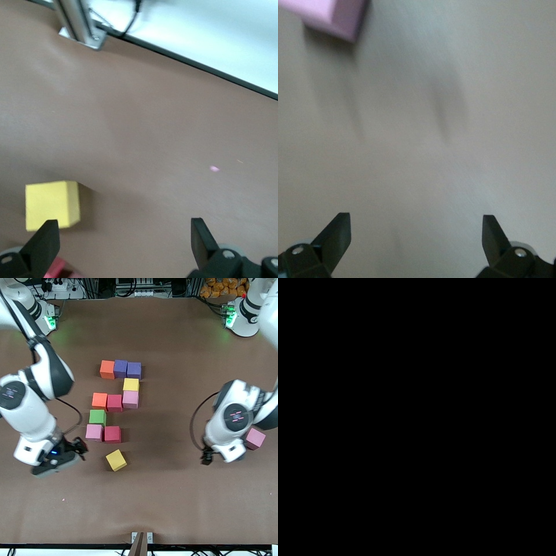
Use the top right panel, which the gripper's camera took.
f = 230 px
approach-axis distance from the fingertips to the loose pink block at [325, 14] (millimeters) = 39
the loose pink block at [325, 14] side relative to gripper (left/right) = left
